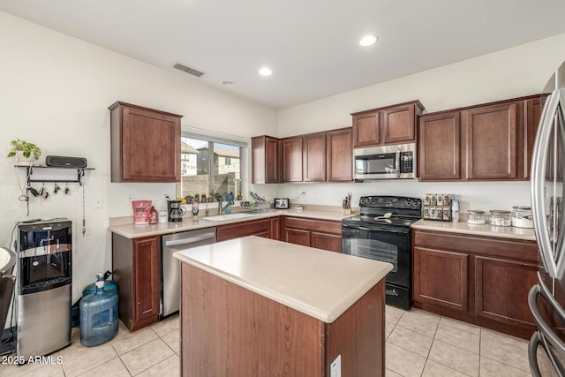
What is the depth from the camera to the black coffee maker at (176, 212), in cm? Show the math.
Opposite edges: (175, 199), (175, 222)
Actual size across the line of sight ≈ 27.6 cm
Size in the image = 222 - 199 = 23 px
Focal length ≈ 250 px
Distance = focal length * actual size / size in the image = 250 * 27.6 / 23 = 300.0 cm
